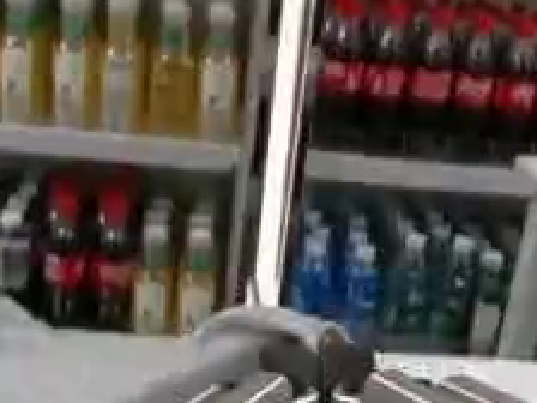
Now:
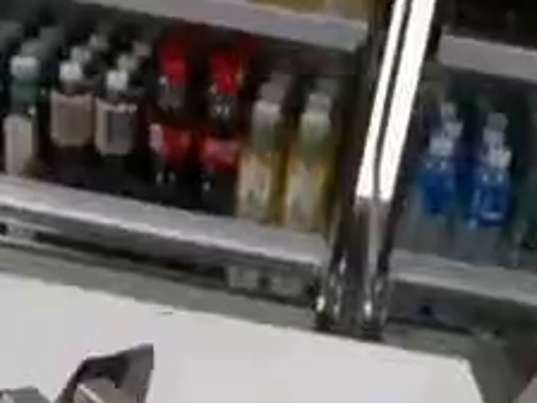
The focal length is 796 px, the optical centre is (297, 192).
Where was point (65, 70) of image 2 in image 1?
out of view
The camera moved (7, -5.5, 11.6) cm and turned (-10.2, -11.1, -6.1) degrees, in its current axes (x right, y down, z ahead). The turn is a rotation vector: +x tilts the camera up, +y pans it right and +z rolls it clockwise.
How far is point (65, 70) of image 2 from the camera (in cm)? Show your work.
In image 1: out of view, so can't triangulate
Depth: about 114.0 cm
